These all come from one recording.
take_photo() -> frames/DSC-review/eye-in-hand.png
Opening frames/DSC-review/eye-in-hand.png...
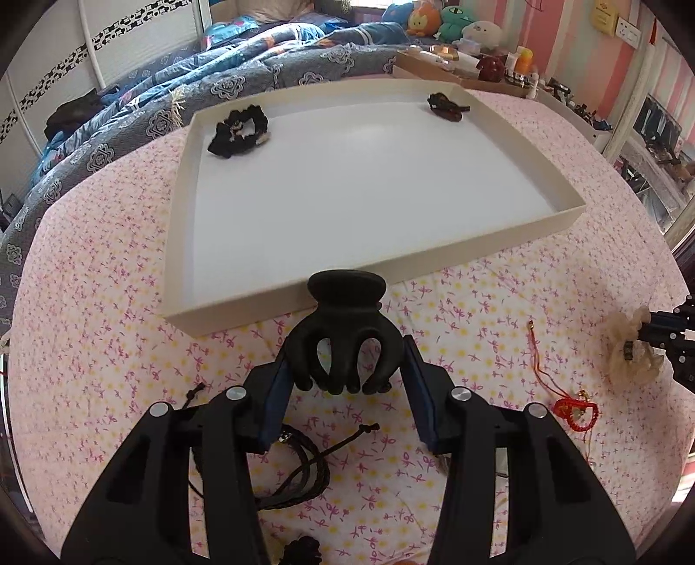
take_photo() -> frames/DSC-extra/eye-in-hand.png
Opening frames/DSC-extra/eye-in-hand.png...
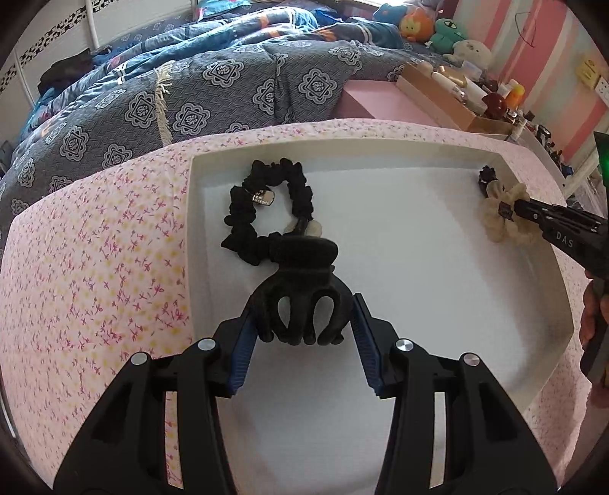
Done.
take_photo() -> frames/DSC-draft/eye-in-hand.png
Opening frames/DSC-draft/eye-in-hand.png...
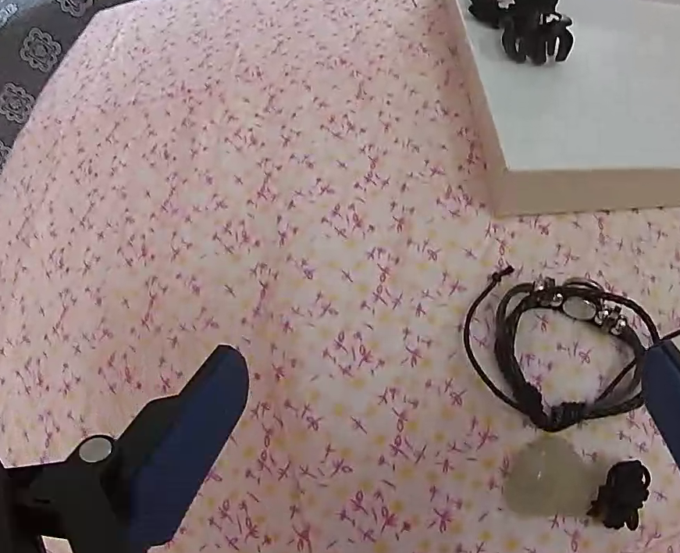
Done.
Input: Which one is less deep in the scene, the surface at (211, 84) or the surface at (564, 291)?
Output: surface at (564, 291)
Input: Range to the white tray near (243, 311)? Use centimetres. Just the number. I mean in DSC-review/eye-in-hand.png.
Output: 12.6
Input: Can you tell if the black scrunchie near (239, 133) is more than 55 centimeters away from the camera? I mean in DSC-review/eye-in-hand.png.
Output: No.
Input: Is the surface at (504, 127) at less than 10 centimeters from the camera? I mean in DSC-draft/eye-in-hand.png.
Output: No.
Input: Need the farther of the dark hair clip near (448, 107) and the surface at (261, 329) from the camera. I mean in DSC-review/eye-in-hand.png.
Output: dark hair clip near (448, 107)
